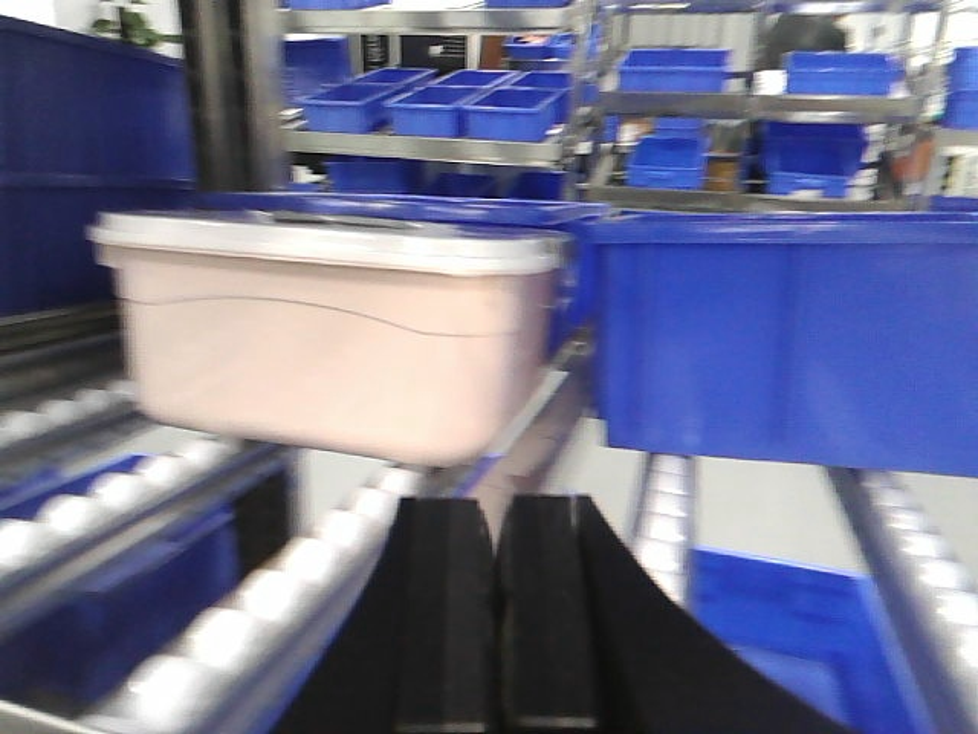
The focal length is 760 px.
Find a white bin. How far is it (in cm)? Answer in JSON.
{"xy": [375, 337], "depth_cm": 47.0}
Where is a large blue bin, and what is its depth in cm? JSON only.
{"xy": [783, 337], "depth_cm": 50.9}
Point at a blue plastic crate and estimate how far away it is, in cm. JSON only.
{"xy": [813, 627], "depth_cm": 106.1}
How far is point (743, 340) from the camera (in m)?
0.52
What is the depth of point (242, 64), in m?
0.84
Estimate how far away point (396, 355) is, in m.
0.47
